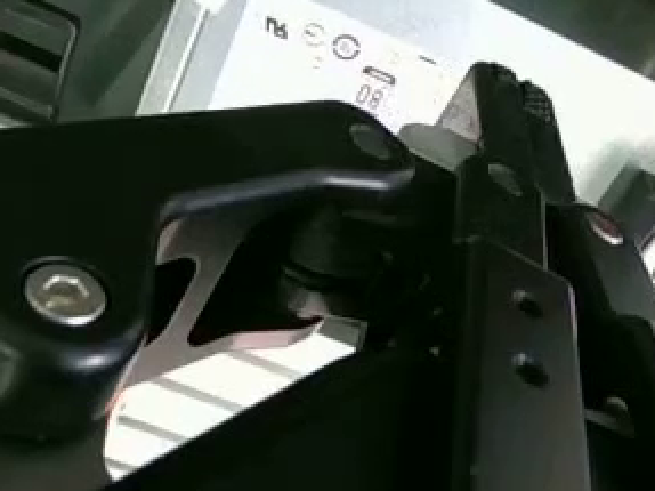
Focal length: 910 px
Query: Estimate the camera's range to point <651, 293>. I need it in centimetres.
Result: ~11.4 cm
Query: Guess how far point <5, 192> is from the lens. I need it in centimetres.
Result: ~8.4 cm
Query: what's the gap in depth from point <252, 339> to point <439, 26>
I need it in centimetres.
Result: ~10.0 cm
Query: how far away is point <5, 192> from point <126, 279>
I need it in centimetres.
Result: ~1.4 cm
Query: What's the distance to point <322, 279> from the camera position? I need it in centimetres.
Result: ~11.2 cm
